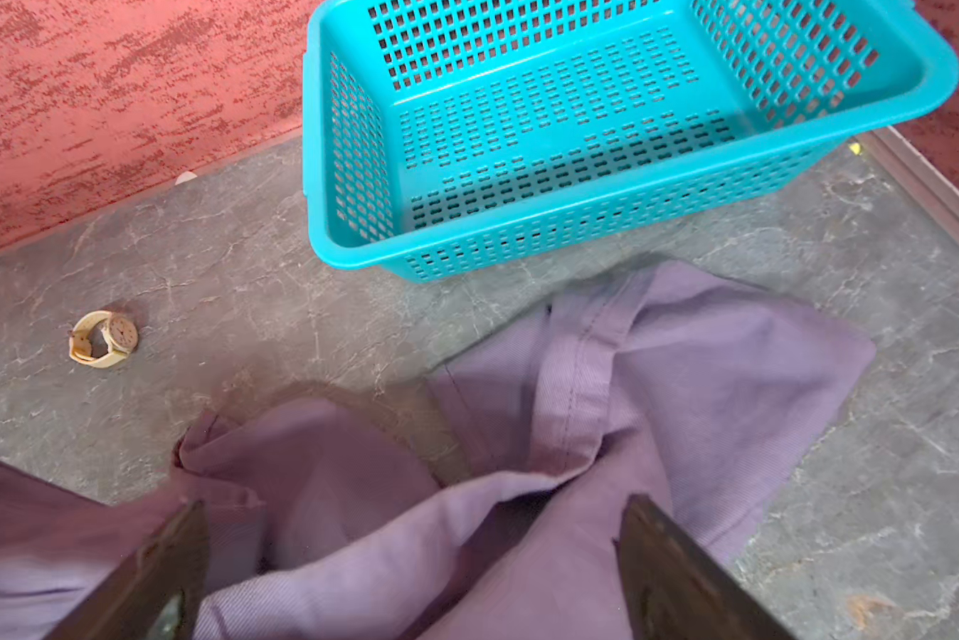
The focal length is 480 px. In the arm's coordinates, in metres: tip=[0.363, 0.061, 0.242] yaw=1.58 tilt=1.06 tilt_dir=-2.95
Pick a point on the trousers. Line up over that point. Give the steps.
Trousers: pixel (655, 371)
Going straight down, the gripper lands at: (528, 560)
Gap right in the picture ≈ 0.091 m
Gap up in the picture ≈ 0.092 m
Picture right, in the arm's axes = (cos(yaw), sin(yaw)) = (cos(1.58), sin(1.58)) = (-0.009, 1.000)
Picture up, in the arm's axes = (-sin(yaw), cos(yaw)) = (-1.000, -0.009)
Move = gap right × picture right + gap up × picture up = 0.091 × (-0.009, 1.000) + 0.092 × (-1.000, -0.009) = (-0.093, 0.090) m
New position = tip + move = (0.363, 0.061) + (-0.093, 0.090) = (0.270, 0.151) m
Distance to move = √((-0.093)² + 0.090²) = 0.129 m
Lined up before moving (within 0.02 m)? 0.129 ≥ 0.02, so no
